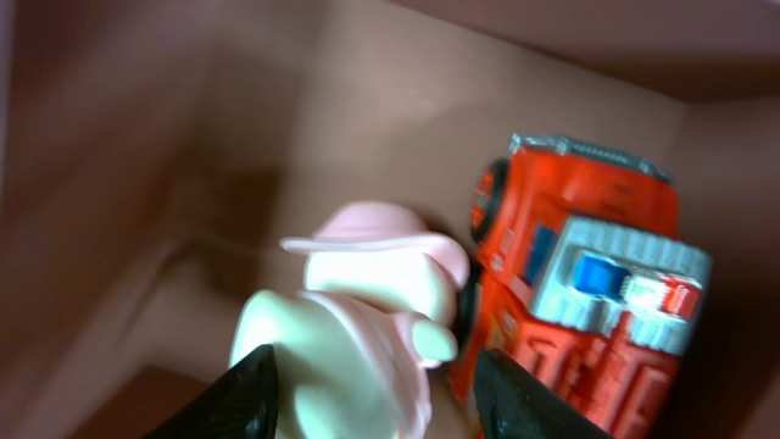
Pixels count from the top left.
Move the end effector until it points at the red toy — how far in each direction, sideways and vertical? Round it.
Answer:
Roughly 0.05 metres right and 0.02 metres up.
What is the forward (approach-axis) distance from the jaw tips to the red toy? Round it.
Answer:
0.01 metres.
